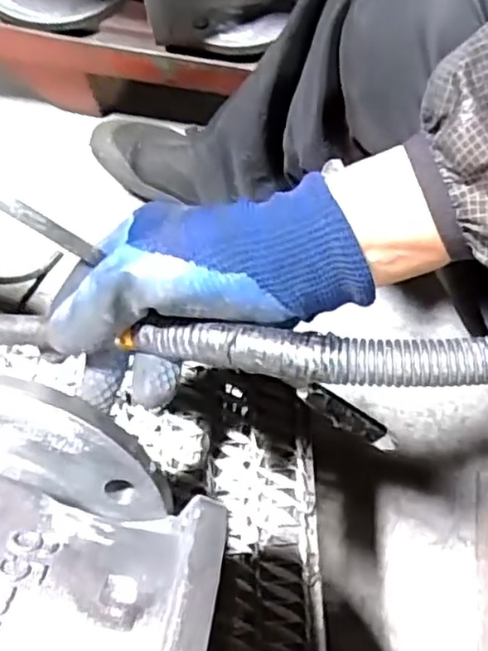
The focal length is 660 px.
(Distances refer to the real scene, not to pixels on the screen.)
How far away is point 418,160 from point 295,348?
9.7 centimetres

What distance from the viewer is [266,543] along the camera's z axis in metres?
0.455

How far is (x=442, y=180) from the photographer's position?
10.65 inches

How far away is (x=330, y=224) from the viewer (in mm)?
271

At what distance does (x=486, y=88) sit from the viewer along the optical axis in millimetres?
256

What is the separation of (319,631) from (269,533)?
0.222ft

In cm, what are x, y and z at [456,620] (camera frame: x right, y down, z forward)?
(20.0, 27.5, 62.1)

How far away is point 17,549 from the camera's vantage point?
1.005ft

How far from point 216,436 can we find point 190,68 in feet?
1.280

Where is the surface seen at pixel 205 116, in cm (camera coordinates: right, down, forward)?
(-4.4, -24.8, 77.5)

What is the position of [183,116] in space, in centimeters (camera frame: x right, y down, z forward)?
(-7.1, -25.1, 78.6)

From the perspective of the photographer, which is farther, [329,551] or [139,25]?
[139,25]

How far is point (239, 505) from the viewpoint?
464mm

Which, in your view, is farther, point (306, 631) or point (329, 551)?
point (329, 551)

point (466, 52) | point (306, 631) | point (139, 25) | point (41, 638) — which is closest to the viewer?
point (466, 52)

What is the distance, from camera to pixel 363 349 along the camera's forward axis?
27.9cm

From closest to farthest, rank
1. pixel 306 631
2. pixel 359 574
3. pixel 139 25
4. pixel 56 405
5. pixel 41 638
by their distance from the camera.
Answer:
pixel 41 638 → pixel 56 405 → pixel 306 631 → pixel 359 574 → pixel 139 25

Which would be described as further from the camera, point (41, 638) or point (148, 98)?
point (148, 98)

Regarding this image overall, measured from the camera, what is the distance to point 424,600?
0.627 m

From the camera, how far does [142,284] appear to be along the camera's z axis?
285mm

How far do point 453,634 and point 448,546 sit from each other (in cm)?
7.6

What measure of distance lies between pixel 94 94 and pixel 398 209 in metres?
0.585

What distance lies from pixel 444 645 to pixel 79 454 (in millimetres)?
436
